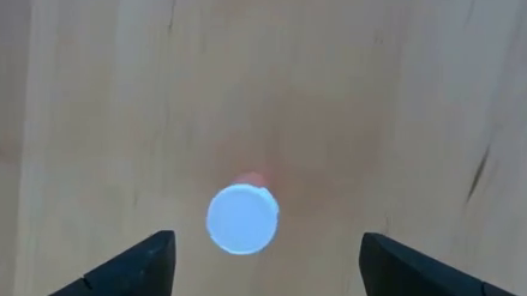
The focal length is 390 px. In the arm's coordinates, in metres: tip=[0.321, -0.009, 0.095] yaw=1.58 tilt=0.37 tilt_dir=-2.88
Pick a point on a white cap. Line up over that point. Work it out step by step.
White cap: at (244, 218)
Going straight down, the gripper lands at: (269, 239)
Gap right in the picture: about -0.009 m
Gap up in the picture: about 0.007 m
Picture right, in the arm's axes = (cos(yaw), sin(yaw)) = (cos(1.58), sin(1.58)) = (-0.009, 1.000)
Picture up, in the arm's axes = (-sin(yaw), cos(yaw)) = (-1.000, -0.009)
Move = gap right * picture right + gap up * picture up = -0.009 * (-0.009, 1.000) + 0.007 * (-1.000, -0.009) = (-0.007, -0.009) m
Target = tip + move = (0.321, -0.009) + (-0.007, -0.009) = (0.314, -0.018) m
Distance to move = sqrt((-0.007)^2 + (-0.009)^2) = 0.011 m
Lined up already (within 0.02 m)? 0.011 < 0.02, so yes
